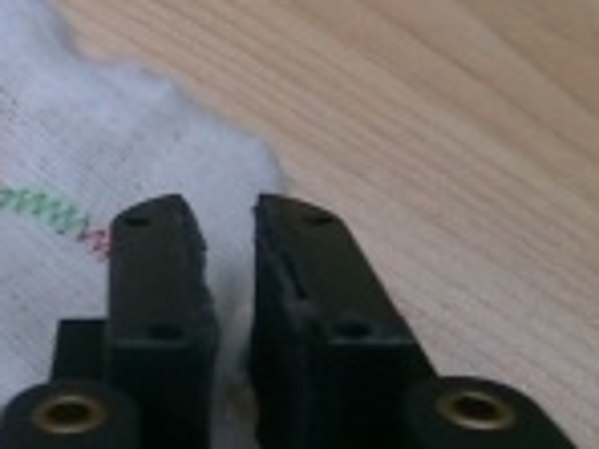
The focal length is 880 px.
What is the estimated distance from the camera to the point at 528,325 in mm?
134

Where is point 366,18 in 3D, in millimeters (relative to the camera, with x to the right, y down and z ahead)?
(11, -35, 153)

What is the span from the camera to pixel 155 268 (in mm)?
85

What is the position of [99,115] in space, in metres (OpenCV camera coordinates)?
(-0.027, -0.015, 0.116)

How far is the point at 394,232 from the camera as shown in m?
0.136

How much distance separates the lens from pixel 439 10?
0.513ft

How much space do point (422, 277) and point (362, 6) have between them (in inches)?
1.95

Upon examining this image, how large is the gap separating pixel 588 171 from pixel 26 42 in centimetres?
9.0

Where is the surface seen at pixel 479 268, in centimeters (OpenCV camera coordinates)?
(2.6, 0.6, 13.7)

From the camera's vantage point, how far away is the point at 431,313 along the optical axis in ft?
0.433

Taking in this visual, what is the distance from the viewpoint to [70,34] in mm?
135

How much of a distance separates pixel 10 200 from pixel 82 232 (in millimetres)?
10

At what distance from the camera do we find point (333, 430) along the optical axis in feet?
0.263

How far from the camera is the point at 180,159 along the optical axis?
116 mm

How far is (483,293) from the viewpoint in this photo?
13.5 cm

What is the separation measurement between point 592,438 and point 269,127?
0.210ft

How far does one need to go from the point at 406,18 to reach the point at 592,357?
62mm
